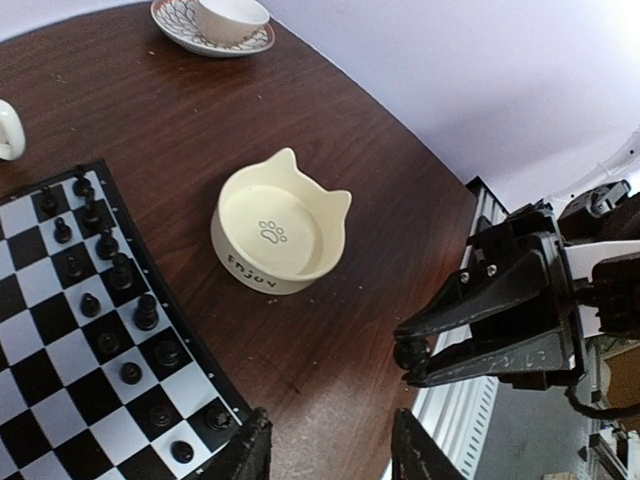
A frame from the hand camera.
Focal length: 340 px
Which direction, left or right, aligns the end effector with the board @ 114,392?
left
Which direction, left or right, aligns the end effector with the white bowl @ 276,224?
left
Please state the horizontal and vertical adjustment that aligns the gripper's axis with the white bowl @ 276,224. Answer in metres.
left: 0.056 metres, then down: 0.027 metres
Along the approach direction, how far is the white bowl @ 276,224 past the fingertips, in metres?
0.249 metres
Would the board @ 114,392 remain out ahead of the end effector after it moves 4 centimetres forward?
yes
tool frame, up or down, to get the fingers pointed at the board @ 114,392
down
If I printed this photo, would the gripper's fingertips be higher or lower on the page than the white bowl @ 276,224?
lower
